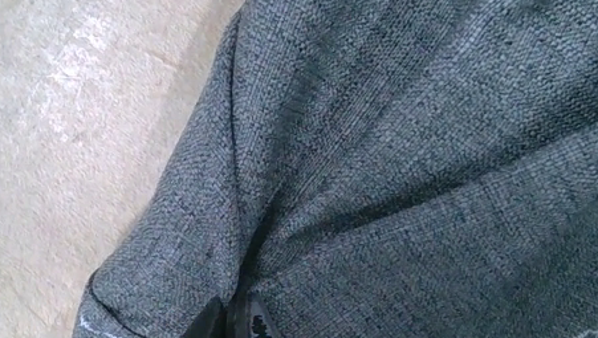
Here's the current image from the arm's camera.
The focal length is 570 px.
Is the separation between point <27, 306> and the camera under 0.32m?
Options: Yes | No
Yes

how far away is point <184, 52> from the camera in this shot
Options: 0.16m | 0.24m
0.16m

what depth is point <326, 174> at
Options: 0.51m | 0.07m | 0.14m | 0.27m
0.14m

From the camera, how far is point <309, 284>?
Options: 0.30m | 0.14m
0.14m

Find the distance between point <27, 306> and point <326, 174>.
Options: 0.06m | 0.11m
0.11m

